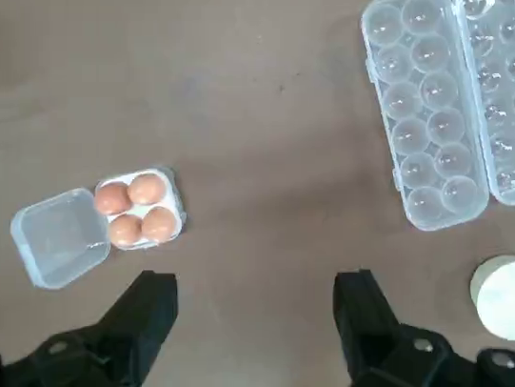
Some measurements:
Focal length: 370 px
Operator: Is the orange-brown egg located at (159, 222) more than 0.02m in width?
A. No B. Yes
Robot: B. Yes
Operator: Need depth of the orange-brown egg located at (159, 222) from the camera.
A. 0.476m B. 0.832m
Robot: A. 0.476m
